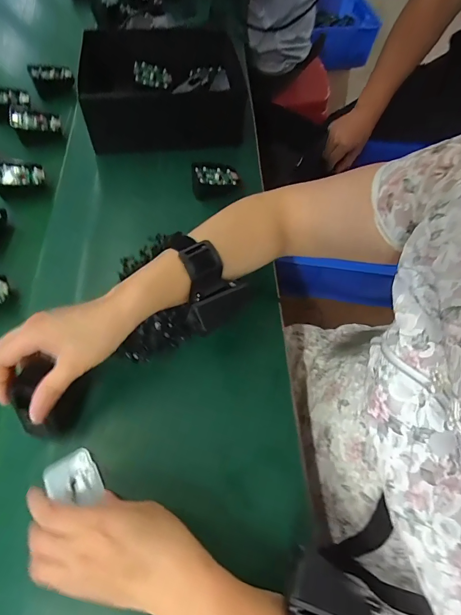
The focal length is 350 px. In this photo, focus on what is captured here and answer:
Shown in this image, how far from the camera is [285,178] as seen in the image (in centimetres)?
84.6

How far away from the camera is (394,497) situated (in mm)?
257

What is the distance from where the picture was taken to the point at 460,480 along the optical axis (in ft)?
0.744

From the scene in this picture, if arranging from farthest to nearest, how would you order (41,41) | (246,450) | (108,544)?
(41,41) > (246,450) > (108,544)

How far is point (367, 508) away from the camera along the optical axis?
1.143 feet

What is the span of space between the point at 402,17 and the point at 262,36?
0.997 ft

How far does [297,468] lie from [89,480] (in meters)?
0.201

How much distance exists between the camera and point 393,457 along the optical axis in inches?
10.43

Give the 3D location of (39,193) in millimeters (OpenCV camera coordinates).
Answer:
(-275, -164, 493)

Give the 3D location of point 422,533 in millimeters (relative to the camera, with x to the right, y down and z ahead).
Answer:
(125, 146, 230)

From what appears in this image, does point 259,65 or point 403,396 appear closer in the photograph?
point 403,396

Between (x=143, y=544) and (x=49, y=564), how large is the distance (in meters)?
0.073

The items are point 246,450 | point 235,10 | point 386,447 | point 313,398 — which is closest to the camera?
point 386,447

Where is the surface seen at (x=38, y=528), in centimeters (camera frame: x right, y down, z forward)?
(-14.3, 16.4, 25.5)

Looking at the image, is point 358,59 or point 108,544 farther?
point 358,59

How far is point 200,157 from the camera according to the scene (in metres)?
0.547

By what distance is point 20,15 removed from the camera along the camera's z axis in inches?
56.78

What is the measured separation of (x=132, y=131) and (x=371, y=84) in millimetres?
556

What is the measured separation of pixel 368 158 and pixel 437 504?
0.788 metres

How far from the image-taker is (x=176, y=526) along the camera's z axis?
266 mm

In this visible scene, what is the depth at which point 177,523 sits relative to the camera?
0.270m

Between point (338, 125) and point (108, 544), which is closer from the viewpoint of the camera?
point (108, 544)

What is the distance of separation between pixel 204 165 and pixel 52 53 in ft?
5.498
